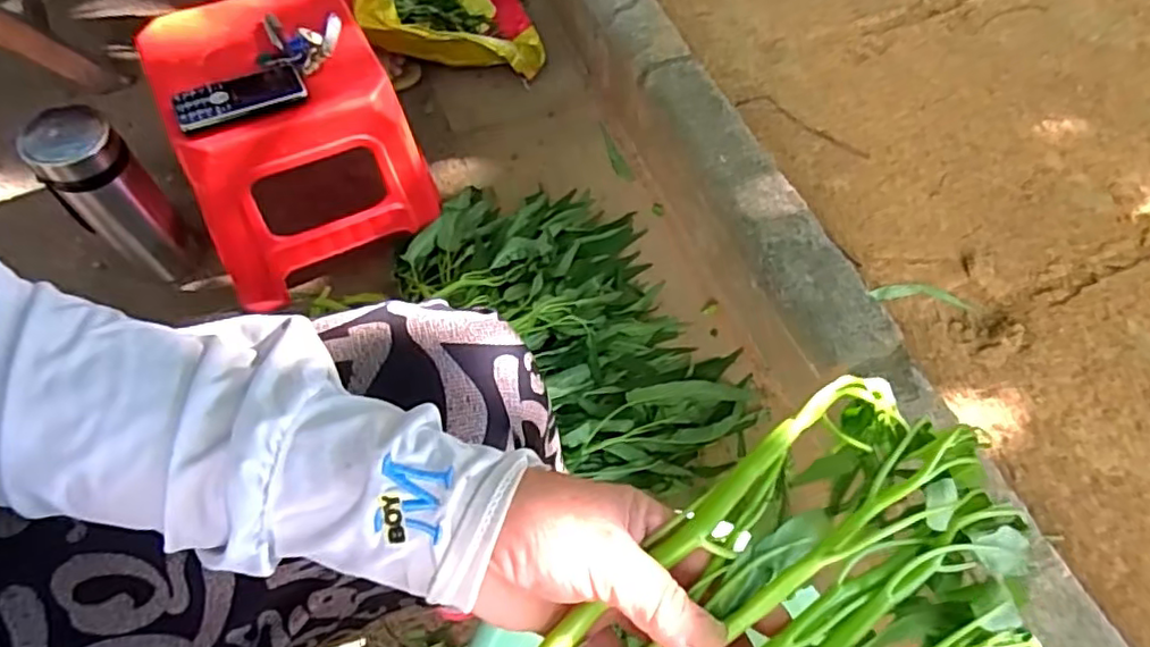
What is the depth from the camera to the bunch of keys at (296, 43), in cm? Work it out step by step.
Opposite edges: (263, 25), (342, 25)
Actual size parallel to the image plane ≈ 8.6 cm
Apparent size = 342 - 263 = 79 px
Focal length ≈ 670 px
Depth = focal length × actual size / apparent size = 670 × 8.6 / 79 = 72.9 cm
